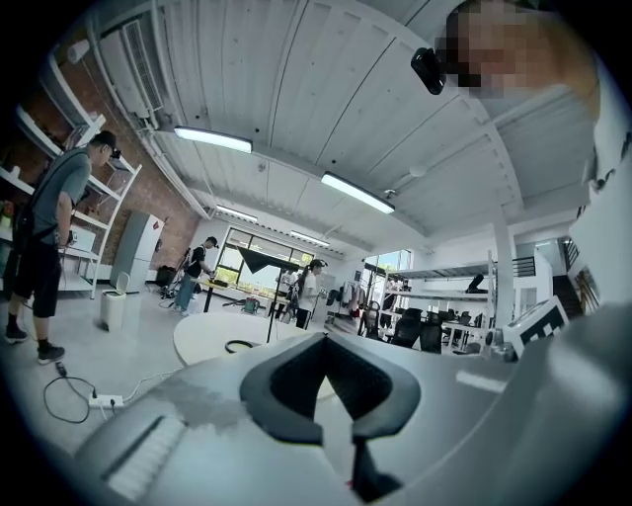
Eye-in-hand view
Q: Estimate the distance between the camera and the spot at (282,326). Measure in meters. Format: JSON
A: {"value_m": 1.08}
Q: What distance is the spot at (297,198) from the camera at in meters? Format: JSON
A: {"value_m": 2.77}
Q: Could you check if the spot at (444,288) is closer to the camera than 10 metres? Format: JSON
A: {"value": true}
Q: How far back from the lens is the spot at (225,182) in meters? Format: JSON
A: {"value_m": 2.67}
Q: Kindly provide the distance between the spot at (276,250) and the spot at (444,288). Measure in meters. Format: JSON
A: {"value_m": 6.77}
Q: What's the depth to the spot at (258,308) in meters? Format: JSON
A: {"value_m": 4.09}
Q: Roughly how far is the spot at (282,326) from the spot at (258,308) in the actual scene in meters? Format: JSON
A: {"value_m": 3.52}
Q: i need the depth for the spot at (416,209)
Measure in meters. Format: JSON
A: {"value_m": 2.14}
